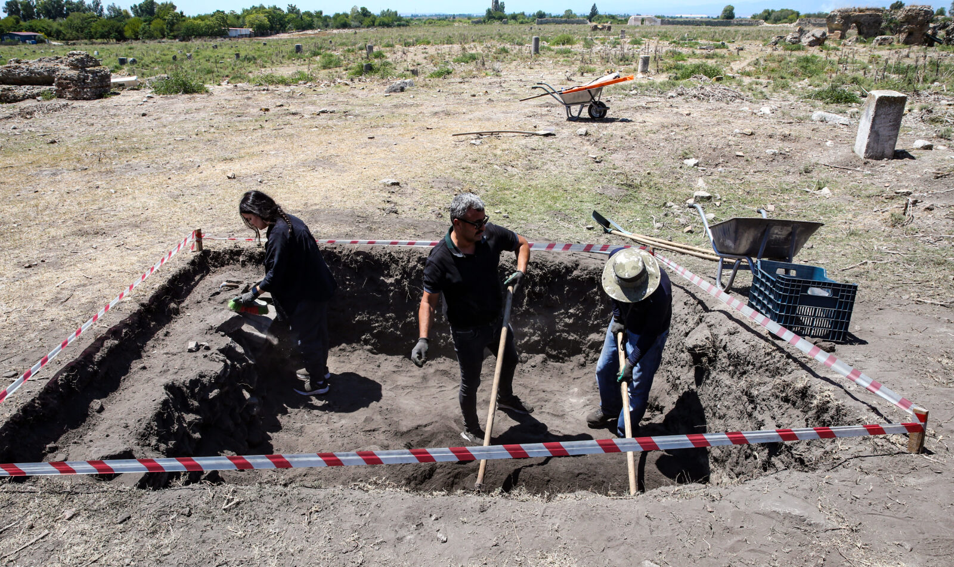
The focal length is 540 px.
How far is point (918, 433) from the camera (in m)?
3.46
